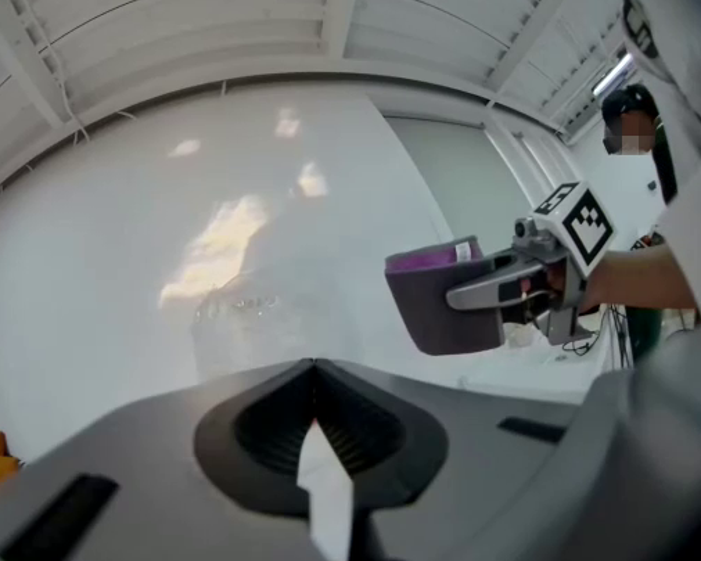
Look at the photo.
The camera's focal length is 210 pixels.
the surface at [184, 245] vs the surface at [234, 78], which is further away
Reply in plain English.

The surface at [234, 78] is more distant.

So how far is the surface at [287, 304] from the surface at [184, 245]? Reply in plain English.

~477 mm

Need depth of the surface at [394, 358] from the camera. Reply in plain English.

It's roughly 775 mm from the lens.

